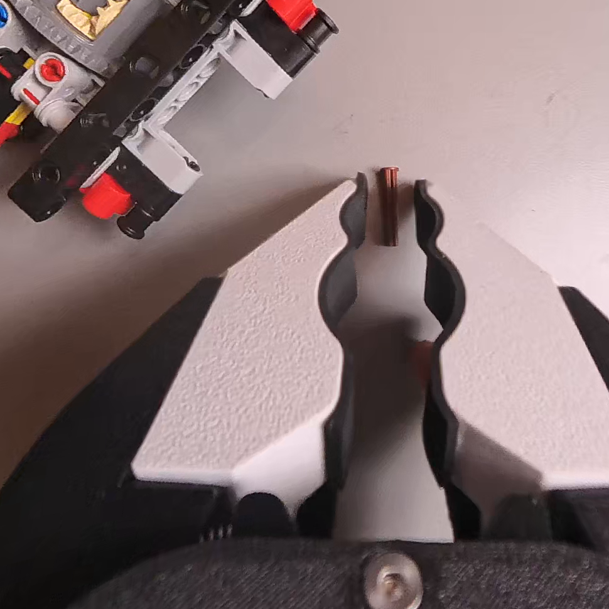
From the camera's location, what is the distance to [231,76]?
0.152m

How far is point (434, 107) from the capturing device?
14.6 centimetres

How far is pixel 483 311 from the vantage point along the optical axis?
8.5 centimetres

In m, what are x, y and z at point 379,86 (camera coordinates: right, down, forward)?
(0.024, -0.069, 0.147)

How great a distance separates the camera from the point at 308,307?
9.1cm

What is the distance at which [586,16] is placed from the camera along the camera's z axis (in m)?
0.137

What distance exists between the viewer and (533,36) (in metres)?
0.140

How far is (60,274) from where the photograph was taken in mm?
163

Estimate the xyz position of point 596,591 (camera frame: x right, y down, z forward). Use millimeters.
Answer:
(29, 27, 49)

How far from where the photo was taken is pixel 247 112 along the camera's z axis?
15.3 cm

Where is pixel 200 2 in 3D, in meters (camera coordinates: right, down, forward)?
(-0.021, -0.064, 0.103)

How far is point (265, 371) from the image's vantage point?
0.267ft
